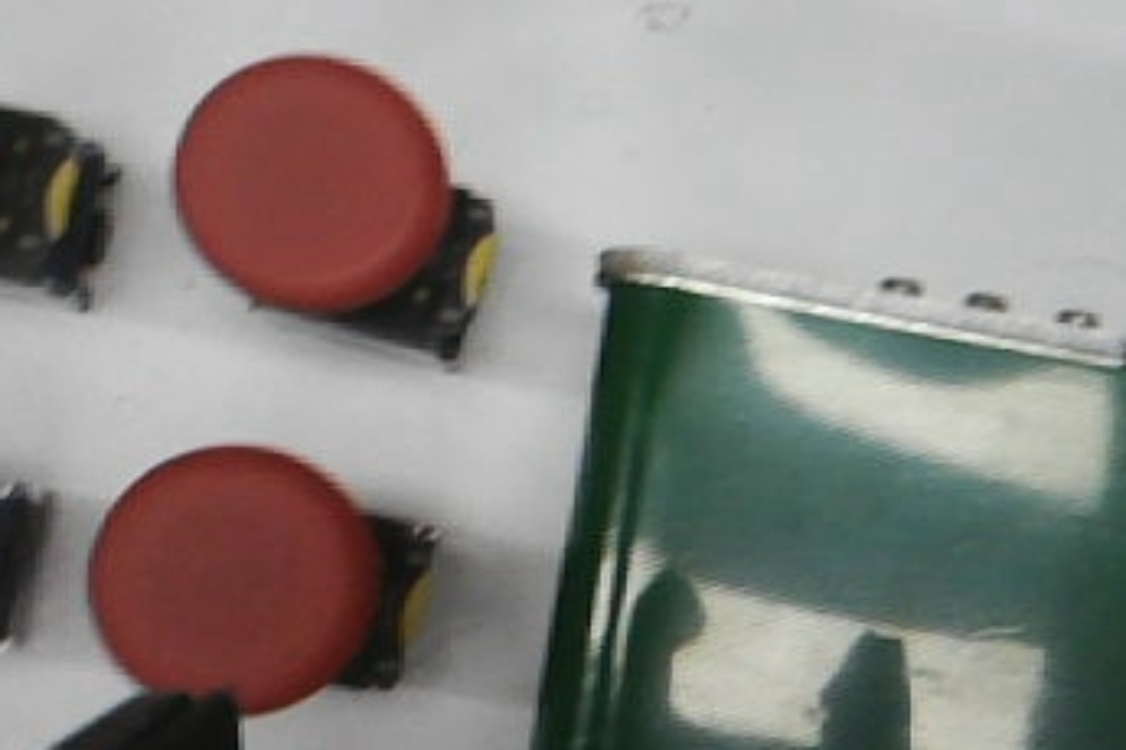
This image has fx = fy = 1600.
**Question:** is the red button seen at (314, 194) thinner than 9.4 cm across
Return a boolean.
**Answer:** True

